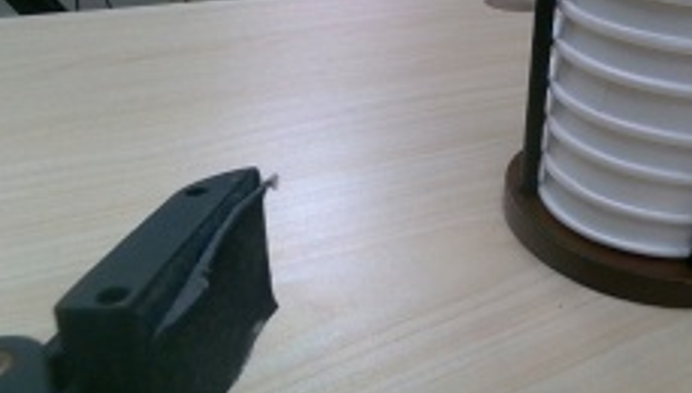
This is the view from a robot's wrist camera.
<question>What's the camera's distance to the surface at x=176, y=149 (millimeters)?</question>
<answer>Close to 293 mm.</answer>
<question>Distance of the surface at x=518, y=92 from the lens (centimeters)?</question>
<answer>Roughly 34.5 cm from the viewpoint.</answer>
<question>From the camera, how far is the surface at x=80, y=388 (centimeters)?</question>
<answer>Looks like 7.0 cm.</answer>
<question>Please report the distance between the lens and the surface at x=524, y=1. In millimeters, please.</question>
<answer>Its depth is about 507 mm.</answer>
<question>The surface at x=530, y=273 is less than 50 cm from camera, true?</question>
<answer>Yes.</answer>
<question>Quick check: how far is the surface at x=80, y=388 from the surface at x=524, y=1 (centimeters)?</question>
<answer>My estimate is 50.1 cm.</answer>
